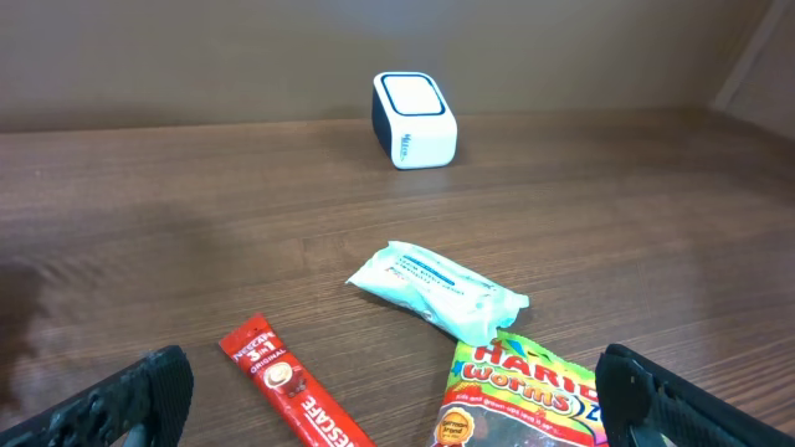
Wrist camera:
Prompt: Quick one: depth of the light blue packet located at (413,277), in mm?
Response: About 322 mm.

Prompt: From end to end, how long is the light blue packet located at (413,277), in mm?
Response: About 120 mm.

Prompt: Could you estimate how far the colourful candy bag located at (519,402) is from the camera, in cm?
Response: About 24.0 cm.

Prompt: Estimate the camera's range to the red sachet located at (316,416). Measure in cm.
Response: About 23.9 cm.

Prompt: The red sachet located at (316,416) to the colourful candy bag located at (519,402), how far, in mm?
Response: About 122 mm.

